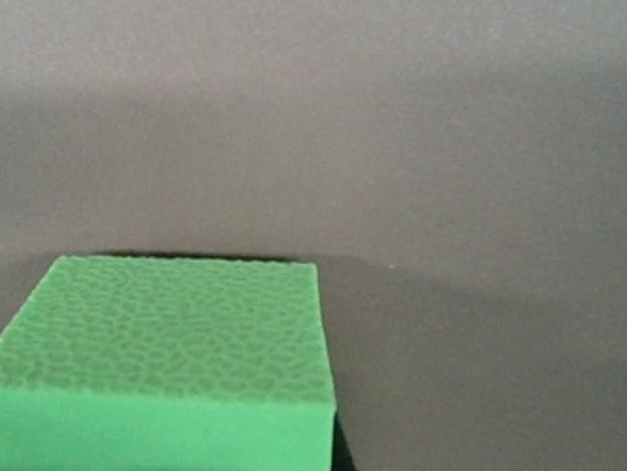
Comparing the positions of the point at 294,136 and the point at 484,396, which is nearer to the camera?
the point at 294,136

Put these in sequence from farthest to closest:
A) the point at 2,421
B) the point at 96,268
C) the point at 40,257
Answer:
the point at 40,257 → the point at 96,268 → the point at 2,421

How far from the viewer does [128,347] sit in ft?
0.40

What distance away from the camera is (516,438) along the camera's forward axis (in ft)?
0.65

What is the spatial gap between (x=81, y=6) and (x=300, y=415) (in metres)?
0.10

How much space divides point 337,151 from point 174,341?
0.222ft

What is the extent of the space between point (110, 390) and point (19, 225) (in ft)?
0.26

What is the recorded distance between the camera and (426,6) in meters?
0.16

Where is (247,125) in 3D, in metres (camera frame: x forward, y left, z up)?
(0.169, 0.016, 0.026)

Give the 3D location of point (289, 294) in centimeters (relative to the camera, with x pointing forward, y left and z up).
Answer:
(14.7, 0.5, -1.2)

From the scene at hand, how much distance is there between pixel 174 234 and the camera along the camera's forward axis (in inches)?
6.93

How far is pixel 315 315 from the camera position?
0.458 feet

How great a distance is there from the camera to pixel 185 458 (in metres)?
0.11

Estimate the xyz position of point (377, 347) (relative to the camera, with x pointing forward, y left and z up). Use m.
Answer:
(0.188, -0.015, -0.028)

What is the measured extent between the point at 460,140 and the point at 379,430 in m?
0.08

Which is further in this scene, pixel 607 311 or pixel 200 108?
pixel 607 311

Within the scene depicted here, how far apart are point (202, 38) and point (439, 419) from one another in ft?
0.37

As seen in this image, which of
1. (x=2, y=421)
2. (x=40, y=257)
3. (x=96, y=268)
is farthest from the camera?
(x=40, y=257)

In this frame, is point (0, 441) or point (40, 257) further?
point (40, 257)

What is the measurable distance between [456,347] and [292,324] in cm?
6.8

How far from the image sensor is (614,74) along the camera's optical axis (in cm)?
17.1

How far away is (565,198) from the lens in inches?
7.04

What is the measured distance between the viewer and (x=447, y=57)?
167 millimetres
